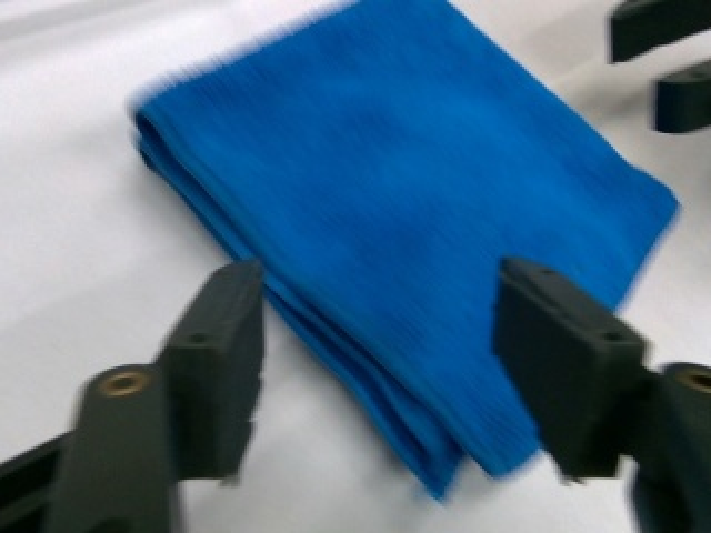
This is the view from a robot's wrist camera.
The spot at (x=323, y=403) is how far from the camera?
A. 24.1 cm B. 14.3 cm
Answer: B
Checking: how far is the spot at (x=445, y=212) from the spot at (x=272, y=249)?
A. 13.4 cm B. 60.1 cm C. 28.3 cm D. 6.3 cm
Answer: D
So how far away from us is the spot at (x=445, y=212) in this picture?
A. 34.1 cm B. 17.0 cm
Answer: B
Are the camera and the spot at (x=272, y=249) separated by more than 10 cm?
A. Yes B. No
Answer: A
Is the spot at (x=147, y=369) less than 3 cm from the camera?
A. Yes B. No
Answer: B
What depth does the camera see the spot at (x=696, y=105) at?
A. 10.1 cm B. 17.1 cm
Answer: B
